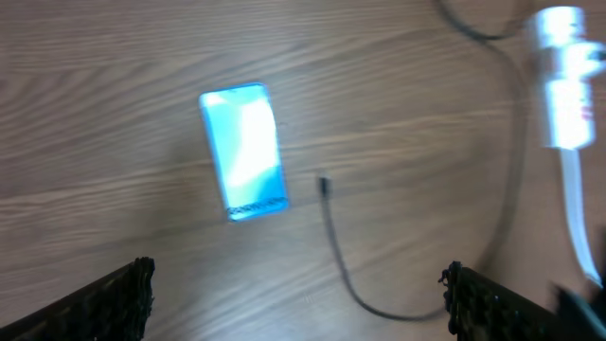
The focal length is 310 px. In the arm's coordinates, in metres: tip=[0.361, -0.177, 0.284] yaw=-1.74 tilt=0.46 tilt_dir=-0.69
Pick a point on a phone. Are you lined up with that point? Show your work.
Phone: at (237, 107)
Going straight down, the gripper lands at: (246, 185)
Offset right in the image ≈ -0.011 m
Offset up in the image ≈ 0.093 m
Image right, in the arm's axes = (cos(yaw), sin(yaw)) = (cos(-1.74), sin(-1.74)) = (-0.168, -0.986)
Image up, in the arm's axes = (-sin(yaw), cos(yaw)) = (0.986, -0.168)
Move = offset right × image right + offset up × image up = -0.011 × (-0.168, -0.986) + 0.093 × (0.986, -0.168) = (0.094, -0.005) m
Goal = tip + move = (0.361, -0.177) + (0.094, -0.005) = (0.455, -0.182) m
Distance to move = √(0.094² + (-0.005)²) = 0.094 m
Lined up (within 0.02 m)? 0.094 ≥ 0.02, so no
